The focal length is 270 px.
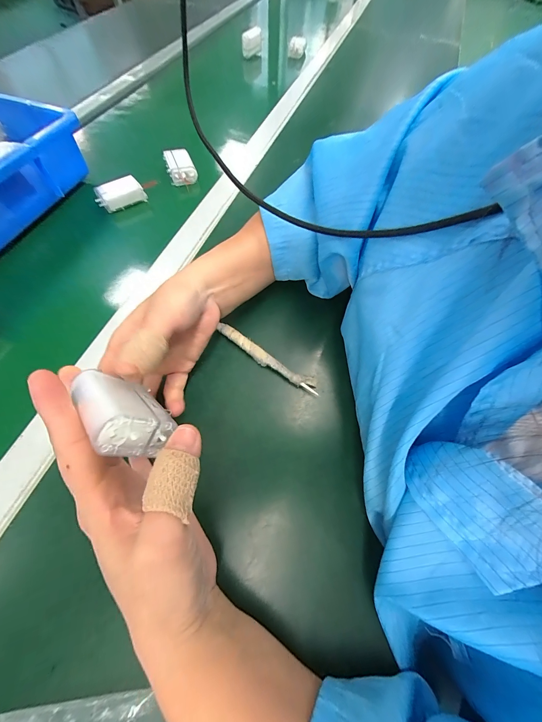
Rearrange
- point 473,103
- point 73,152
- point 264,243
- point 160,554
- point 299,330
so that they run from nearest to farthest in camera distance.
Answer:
point 160,554
point 473,103
point 264,243
point 299,330
point 73,152

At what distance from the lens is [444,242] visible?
179 mm

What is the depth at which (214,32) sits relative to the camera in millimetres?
691

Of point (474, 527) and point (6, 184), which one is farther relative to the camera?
point (6, 184)

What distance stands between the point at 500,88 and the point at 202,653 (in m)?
0.336

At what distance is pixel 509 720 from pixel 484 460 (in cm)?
12.8

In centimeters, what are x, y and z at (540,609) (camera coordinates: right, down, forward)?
(11.2, 10.3, 11.2)

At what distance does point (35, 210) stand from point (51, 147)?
78 millimetres

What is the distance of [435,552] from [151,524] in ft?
0.492

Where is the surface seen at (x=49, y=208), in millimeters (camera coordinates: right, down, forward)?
(-298, -206, 364)

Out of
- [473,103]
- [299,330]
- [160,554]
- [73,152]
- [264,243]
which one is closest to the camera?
[160,554]

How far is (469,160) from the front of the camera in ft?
0.541

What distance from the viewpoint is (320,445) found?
25.6 cm

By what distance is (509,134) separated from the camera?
0.494 ft

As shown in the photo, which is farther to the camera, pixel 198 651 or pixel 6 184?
pixel 6 184

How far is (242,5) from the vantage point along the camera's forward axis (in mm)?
779

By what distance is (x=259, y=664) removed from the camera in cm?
13.8

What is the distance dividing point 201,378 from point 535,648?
256 millimetres

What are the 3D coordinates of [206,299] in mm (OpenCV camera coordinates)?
(-55, -53, 233)

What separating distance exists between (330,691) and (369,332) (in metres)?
0.216

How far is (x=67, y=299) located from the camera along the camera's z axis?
0.395 m

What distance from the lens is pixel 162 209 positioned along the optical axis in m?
0.414
